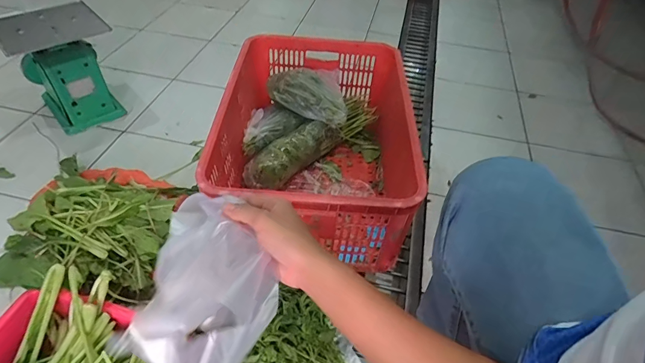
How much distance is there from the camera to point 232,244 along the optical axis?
15.60 inches

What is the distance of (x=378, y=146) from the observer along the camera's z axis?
3.694 feet

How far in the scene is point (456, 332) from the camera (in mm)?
457

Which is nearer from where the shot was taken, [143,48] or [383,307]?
[383,307]

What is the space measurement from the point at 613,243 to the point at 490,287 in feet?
2.823

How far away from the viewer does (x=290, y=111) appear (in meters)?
1.100

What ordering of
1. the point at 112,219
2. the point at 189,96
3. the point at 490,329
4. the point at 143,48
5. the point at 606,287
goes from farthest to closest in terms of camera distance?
the point at 143,48
the point at 189,96
the point at 112,219
the point at 490,329
the point at 606,287

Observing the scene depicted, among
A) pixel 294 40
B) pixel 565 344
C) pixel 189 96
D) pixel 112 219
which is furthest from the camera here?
pixel 189 96

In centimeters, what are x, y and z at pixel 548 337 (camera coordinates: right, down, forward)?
(18.7, 12.9, 31.9)

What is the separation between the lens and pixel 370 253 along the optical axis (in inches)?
33.06

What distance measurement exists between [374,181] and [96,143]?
0.839 metres

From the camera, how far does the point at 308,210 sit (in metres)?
0.718

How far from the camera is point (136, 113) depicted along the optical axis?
1.226 meters

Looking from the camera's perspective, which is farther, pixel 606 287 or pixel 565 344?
pixel 606 287

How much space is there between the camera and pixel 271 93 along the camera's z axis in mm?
1104

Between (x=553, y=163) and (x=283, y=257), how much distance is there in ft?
3.777

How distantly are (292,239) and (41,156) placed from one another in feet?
3.453

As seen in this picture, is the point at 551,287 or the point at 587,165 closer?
the point at 551,287

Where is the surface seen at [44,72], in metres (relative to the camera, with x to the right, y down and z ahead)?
(-0.757, -0.298, 1.052)

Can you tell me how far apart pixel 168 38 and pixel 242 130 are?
3.064ft

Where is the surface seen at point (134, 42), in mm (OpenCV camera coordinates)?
(-841, -621, 1723)

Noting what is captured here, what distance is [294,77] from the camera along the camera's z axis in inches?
42.88

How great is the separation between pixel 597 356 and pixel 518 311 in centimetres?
9.7
